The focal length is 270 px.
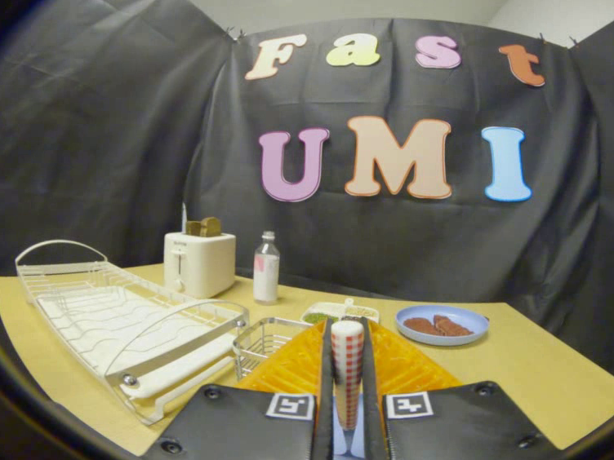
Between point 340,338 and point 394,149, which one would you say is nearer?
point 340,338

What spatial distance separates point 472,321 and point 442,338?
0.481ft

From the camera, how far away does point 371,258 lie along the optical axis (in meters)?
0.888

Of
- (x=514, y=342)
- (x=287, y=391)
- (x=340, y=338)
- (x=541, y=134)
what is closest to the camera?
(x=287, y=391)

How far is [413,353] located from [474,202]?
82.1cm

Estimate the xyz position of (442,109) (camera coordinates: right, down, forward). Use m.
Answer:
(0.470, -0.501, 0.780)

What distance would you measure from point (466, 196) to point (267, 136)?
0.804 m

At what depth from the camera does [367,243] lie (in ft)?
2.923

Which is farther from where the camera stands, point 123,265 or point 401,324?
point 123,265

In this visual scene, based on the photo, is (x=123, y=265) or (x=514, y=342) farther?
(x=123, y=265)

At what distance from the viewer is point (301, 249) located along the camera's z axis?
990 mm

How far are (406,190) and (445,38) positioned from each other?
879 millimetres

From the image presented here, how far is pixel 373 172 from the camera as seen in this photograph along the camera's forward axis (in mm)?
878

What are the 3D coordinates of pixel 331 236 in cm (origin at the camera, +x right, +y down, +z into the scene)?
(8.4, 2.5, 94.3)

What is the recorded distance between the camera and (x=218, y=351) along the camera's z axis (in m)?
0.361

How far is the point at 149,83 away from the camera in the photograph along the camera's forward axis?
73.6 centimetres

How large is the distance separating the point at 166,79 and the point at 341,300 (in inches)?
45.14

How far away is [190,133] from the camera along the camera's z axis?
1.034 metres

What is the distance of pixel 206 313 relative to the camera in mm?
496

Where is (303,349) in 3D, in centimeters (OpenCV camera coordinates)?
(-0.4, 6.5, 11.6)

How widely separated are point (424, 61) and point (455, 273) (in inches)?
38.14

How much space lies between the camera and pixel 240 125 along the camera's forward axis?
1.070 m

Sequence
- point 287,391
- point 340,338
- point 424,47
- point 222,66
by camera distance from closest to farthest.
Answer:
1. point 287,391
2. point 340,338
3. point 424,47
4. point 222,66
